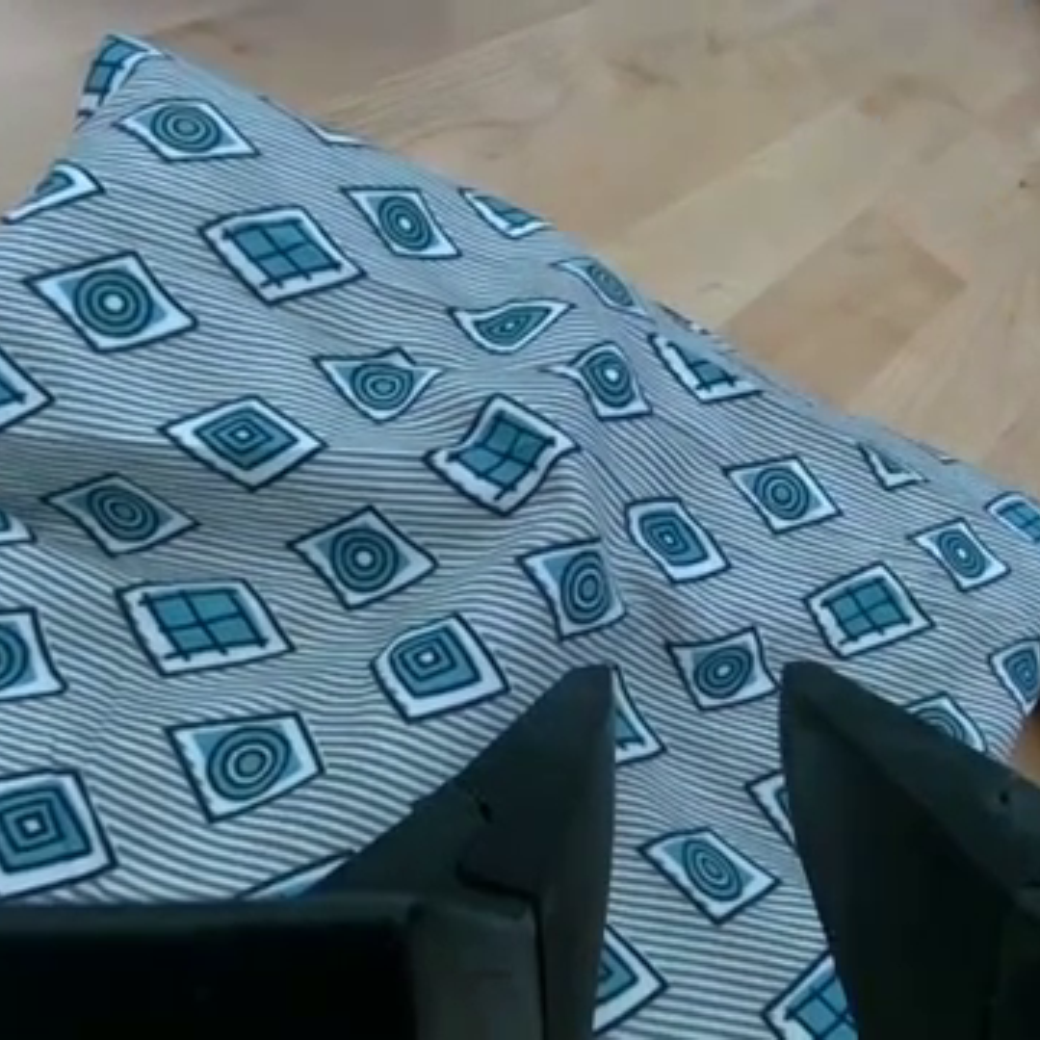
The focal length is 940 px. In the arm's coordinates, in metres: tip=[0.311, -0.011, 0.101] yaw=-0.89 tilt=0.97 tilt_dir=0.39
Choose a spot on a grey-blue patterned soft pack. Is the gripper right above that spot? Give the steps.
Grey-blue patterned soft pack: at (345, 495)
Where the gripper would land: (466, 880)
Gap right in the picture ≈ -0.040 m
Gap up in the picture ≈ 0.046 m
Picture right, in the arm's axes = (cos(yaw), sin(yaw)) = (cos(-0.89), sin(-0.89)) = (0.629, -0.777)
Picture up, in the arm's axes = (-sin(yaw), cos(yaw)) = (0.777, 0.629)
Move = gap right × picture right + gap up × picture up = -0.040 × (0.629, -0.777) + 0.046 × (0.777, 0.629) = (0.011, 0.060) m
Target = tip + move = (0.311, -0.011) + (0.011, 0.060) = (0.322, 0.049) m
Distance to move = √(0.011² + 0.060²) = 0.061 m
Lined up (within 0.02 m)? 0.061 ≥ 0.02, so no
